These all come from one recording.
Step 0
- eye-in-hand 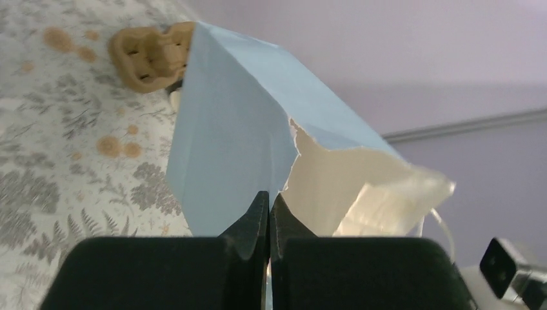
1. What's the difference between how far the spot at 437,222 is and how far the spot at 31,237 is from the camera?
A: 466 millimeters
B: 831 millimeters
A
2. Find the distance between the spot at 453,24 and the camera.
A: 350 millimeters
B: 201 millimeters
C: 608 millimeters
C
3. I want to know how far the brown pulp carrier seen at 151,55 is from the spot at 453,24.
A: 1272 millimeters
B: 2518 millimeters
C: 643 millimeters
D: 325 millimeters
C
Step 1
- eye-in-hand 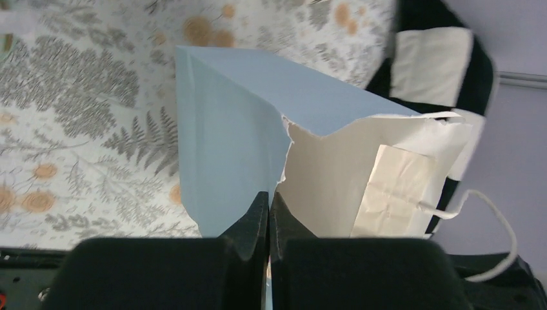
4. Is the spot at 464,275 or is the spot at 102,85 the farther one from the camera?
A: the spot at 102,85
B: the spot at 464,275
A
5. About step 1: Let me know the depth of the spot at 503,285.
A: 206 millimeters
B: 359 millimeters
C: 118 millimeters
A
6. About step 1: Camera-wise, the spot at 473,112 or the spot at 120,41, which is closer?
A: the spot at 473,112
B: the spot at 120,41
B
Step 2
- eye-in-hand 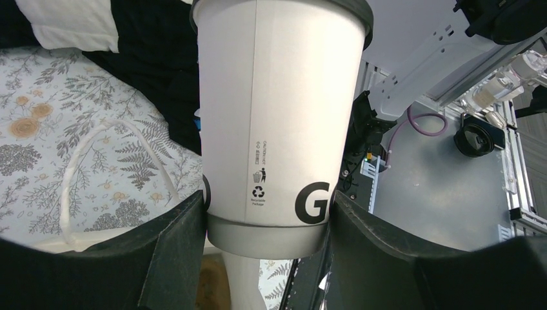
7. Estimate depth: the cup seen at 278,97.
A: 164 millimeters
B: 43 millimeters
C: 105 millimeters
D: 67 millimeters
C
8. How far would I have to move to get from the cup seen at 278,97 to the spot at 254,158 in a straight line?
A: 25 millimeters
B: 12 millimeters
A
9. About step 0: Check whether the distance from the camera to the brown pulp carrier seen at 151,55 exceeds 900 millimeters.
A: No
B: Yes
A
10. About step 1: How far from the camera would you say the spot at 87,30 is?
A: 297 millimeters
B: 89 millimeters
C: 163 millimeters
A
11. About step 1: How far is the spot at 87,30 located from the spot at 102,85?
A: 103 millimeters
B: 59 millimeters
B
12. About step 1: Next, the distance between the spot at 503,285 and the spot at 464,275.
24 millimeters
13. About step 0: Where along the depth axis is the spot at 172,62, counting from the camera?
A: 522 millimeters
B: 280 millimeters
A
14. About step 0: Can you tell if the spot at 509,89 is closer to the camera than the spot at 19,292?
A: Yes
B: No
B
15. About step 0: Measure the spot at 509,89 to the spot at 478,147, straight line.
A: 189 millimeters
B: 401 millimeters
A
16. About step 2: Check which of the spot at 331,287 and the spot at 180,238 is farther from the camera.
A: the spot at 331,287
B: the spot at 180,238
A
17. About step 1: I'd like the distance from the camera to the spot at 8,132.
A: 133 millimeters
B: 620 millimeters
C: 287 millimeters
C
